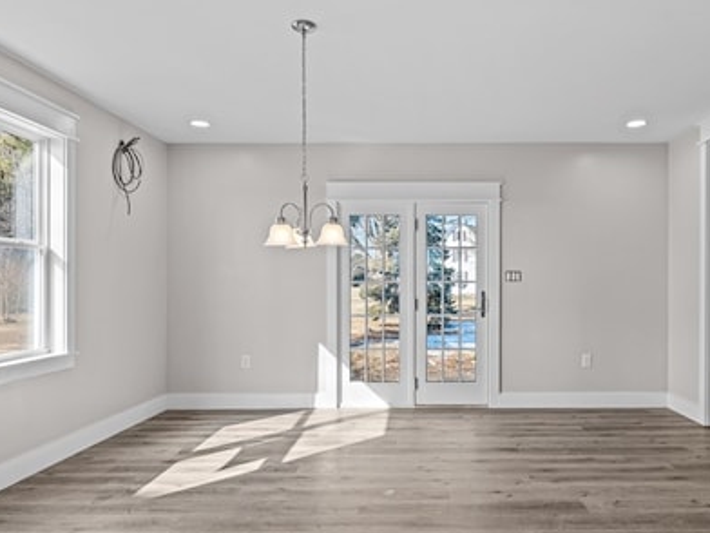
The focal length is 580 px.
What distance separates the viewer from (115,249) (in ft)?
16.1

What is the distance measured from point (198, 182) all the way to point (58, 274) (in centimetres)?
186

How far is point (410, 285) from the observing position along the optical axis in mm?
5596

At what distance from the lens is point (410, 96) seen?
4.29m

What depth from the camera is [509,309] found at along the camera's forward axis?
5.49 meters

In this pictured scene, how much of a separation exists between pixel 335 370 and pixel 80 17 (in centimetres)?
353

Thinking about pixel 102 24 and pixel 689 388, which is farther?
pixel 689 388

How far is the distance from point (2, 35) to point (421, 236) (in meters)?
3.46

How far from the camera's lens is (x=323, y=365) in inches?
222

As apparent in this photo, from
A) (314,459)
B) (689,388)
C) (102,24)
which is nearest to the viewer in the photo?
(102,24)

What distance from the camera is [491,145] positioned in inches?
221

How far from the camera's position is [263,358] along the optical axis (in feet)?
18.7

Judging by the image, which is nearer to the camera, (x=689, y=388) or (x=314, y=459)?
(x=314, y=459)

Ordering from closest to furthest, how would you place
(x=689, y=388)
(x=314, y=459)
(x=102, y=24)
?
(x=102, y=24), (x=314, y=459), (x=689, y=388)

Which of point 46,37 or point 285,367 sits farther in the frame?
point 285,367

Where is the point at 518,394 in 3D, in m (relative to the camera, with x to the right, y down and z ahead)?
(1.59, 1.24, 5.46)

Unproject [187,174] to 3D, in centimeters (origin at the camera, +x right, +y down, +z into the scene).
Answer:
(-158, -86, 583)

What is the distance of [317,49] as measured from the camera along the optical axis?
3498mm

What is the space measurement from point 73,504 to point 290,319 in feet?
8.75

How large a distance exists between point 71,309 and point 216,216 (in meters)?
1.80

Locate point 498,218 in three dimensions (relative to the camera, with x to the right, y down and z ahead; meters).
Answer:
(1.40, -0.46, 5.53)

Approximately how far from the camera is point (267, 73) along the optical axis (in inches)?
153

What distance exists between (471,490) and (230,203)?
360cm
